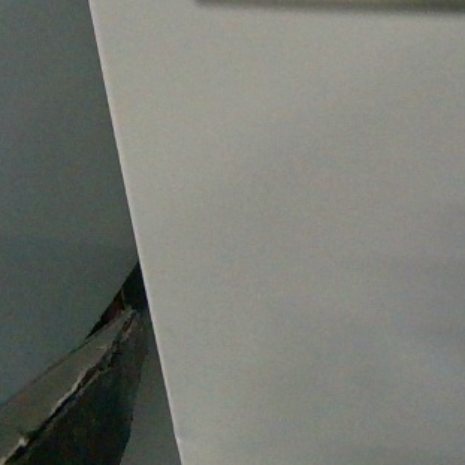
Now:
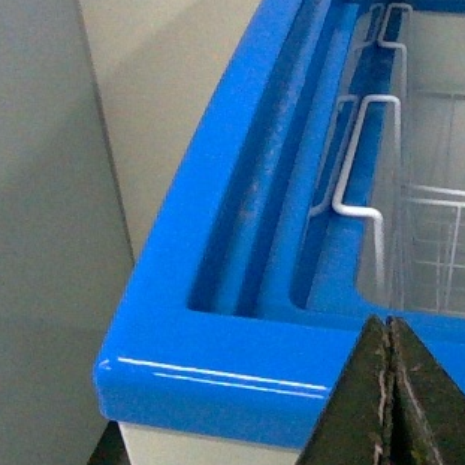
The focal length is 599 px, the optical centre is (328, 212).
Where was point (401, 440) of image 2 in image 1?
on the gripper
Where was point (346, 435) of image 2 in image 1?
on the gripper
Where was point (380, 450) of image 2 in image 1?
on the gripper
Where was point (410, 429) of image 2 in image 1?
on the gripper
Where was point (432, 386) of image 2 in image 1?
on the gripper
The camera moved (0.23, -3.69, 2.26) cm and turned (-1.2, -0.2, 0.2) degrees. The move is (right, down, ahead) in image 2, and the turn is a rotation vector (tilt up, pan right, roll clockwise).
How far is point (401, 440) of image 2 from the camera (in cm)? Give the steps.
Match in image 1: it moves with the camera, so can't triangulate
Estimated depth ≈ 8.2 cm
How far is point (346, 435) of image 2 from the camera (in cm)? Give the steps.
Match in image 1: it moves with the camera, so can't triangulate
Estimated depth ≈ 7.1 cm
